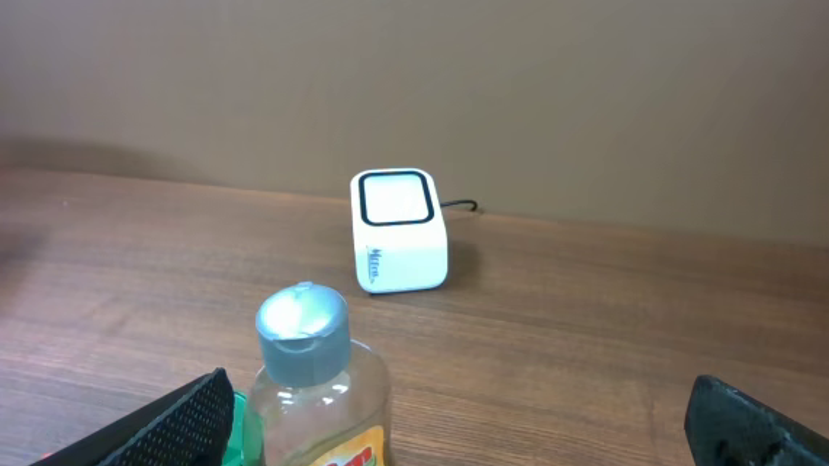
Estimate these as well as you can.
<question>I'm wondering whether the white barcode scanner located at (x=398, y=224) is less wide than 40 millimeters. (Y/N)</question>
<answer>N</answer>
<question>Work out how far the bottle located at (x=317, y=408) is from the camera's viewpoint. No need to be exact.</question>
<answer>approx. 169 millimeters</answer>
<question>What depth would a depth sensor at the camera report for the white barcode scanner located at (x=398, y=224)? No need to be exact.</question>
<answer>approx. 467 millimeters</answer>
